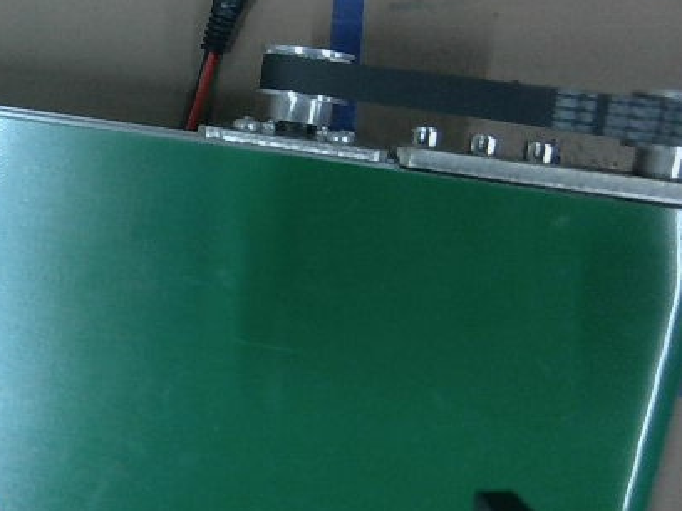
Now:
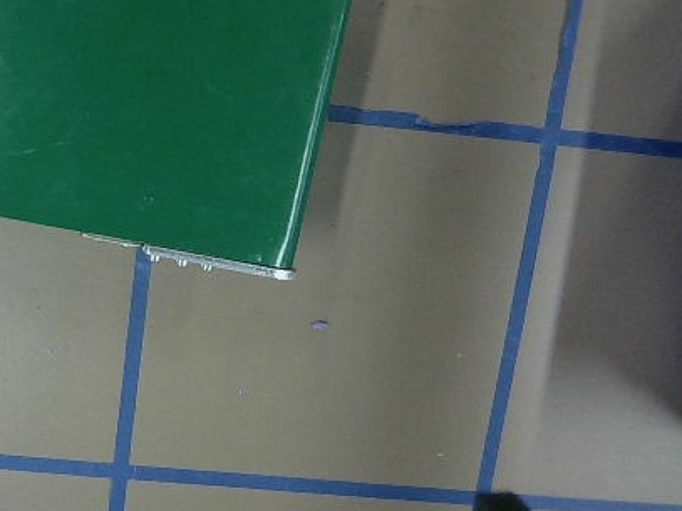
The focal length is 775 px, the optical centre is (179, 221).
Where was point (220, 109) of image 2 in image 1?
[445, 455]
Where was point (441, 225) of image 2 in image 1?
out of view
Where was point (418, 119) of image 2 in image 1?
out of view
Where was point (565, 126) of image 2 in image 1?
out of view
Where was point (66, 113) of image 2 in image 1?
[159, 460]
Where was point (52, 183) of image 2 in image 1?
out of view
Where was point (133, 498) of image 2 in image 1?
out of view
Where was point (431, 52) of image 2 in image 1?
out of view
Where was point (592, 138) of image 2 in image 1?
out of view
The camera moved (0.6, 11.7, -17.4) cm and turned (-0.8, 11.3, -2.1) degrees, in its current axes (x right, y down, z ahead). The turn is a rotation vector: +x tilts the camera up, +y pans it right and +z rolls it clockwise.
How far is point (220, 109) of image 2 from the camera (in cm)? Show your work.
Match in image 1: (445, 455)
Lens distortion: small
With the camera's turn undone = (445, 455) rotated by (0.8, -11.3, 2.1) degrees = (274, 439)
Parallax in y = 439 - 109 = 330 px
Pixels from centre = 439 - 221 = 218 px
Depth = (focal length * move down - pixels from centre * move ahead) / parallax = (775 * 11.7 - 218 * (-17.4)) / 330 = (9067.5 - (-3793.2)) / 330 = 12860.7 / 330 = 39.0 cm
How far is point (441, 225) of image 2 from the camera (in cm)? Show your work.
Match in image 1: out of view, so can't triangulate
Estimated depth: about 47.8 cm
